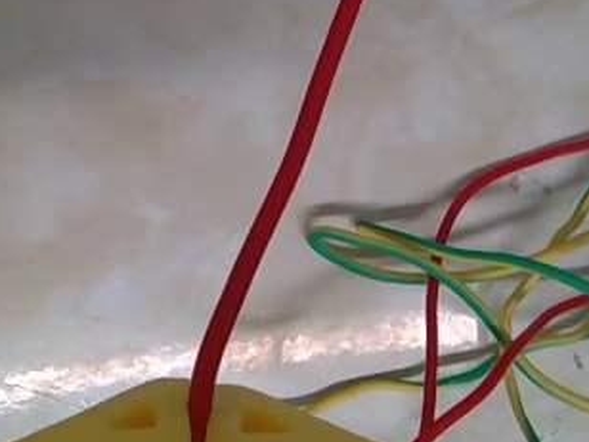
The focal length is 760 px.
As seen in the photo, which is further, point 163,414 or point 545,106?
point 545,106

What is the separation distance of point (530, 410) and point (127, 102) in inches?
5.46

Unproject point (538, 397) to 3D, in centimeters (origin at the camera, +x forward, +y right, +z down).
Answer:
(22.1, 6.6, 4.7)

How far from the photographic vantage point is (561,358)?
0.720ft

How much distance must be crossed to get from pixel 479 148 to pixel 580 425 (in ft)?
0.285

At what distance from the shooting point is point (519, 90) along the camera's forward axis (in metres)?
0.196

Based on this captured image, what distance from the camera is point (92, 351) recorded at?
184 millimetres

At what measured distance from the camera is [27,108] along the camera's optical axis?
16.5cm

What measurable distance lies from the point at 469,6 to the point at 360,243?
0.210 ft

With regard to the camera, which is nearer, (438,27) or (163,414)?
(163,414)

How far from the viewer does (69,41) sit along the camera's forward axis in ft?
0.537

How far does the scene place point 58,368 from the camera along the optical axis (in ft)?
0.599

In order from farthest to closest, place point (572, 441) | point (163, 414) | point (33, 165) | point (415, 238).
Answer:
point (572, 441), point (415, 238), point (33, 165), point (163, 414)

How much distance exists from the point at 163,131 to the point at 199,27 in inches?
1.01

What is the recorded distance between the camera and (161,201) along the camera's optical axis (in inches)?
7.04

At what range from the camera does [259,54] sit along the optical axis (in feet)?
0.578

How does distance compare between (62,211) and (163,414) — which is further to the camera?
(62,211)

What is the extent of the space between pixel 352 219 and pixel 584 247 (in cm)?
6.6

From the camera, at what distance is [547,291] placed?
21.3 centimetres

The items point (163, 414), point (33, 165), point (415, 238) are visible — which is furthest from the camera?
point (415, 238)

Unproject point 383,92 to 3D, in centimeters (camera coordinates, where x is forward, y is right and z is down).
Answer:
(18.7, 2.1, -3.2)

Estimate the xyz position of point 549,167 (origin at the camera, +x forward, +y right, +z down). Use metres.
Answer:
(0.204, 0.065, -0.014)

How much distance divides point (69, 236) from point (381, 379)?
0.089m
